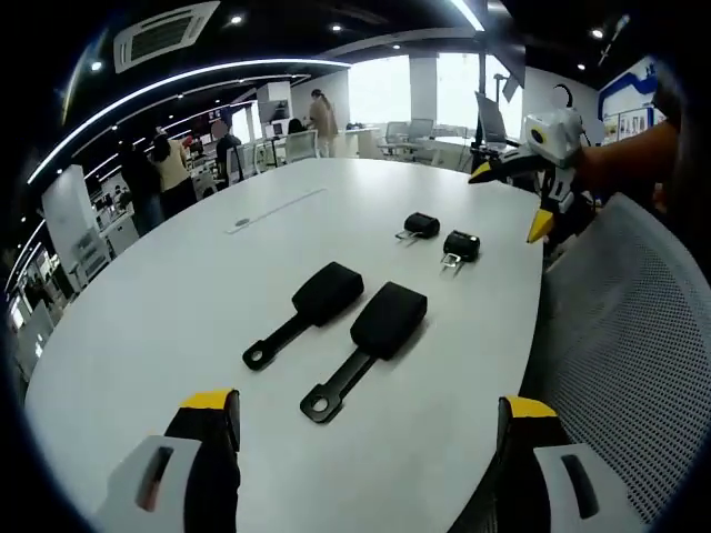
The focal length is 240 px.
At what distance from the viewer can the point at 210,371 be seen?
209mm

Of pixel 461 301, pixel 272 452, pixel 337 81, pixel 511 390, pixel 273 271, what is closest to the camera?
pixel 272 452

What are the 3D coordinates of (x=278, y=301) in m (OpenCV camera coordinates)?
(-0.114, 0.024, 0.290)

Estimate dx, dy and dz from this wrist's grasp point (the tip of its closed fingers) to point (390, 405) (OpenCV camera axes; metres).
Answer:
(0.017, 0.049, 0.070)

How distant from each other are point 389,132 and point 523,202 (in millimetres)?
3945

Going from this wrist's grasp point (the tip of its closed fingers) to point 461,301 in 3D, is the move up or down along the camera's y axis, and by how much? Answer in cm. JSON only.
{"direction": "up", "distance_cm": 3.6}

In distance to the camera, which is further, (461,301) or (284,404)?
(461,301)

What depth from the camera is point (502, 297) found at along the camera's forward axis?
0.277m

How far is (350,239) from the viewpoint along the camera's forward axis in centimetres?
39.9

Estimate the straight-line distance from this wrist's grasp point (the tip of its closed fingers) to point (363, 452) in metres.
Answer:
0.087

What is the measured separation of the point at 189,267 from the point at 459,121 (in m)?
4.272

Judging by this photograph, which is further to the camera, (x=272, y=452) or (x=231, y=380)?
(x=231, y=380)

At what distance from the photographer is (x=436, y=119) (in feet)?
10.662

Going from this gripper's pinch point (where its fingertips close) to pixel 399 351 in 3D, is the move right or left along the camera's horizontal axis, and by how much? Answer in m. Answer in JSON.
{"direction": "right", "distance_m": 0.029}

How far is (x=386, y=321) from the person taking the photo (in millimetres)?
222

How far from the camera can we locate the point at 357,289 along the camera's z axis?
27.3cm

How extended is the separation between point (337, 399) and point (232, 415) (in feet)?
0.402

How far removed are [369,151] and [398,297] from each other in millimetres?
4343

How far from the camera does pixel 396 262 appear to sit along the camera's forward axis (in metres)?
0.341

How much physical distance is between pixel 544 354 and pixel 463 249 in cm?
19.0

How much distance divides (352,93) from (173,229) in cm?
483.3

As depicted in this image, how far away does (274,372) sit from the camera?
0.213 meters

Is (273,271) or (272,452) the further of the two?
(273,271)

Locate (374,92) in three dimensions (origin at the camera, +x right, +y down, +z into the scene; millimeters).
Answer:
(160, -3682, 3461)

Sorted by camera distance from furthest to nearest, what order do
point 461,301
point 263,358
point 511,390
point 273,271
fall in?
point 273,271 > point 461,301 > point 263,358 > point 511,390

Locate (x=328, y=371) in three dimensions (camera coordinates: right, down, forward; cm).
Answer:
(-3.7, 8.5, 21.5)

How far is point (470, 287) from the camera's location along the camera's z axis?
0.965 ft
